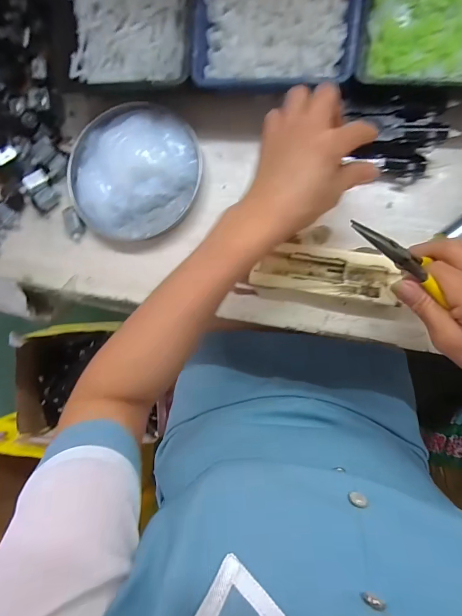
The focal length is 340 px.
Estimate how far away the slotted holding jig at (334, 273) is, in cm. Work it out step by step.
Edge pixels: (260, 262), (396, 281)
Physical size ≈ 13.7 cm
Apparent size = sqrt((396 - 260)^2 + (281 - 262)^2) = 137 px
Distance from the camera = focal length * physical size / apparent size = 340 * 13.7 / 137 = 34.0 cm
